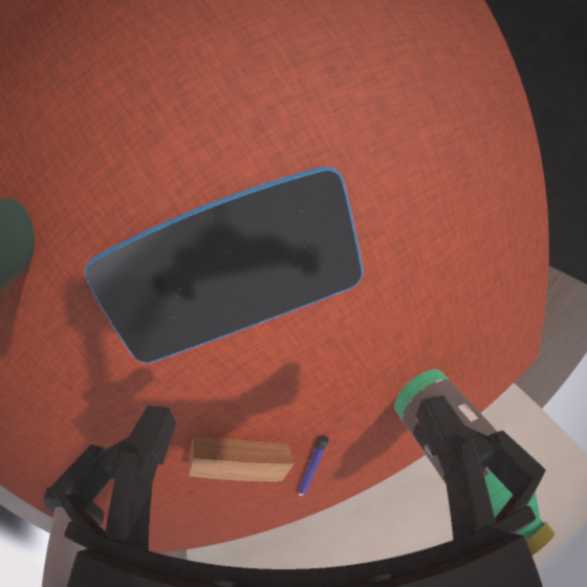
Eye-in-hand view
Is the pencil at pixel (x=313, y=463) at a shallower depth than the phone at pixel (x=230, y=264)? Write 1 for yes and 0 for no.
0
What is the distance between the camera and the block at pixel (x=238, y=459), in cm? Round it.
18 centimeters
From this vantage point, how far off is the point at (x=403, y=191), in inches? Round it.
6 inches
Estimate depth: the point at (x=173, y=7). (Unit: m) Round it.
0.08 meters
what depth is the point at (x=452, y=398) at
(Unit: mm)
187 millimeters
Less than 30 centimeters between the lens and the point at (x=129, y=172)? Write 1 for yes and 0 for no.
1
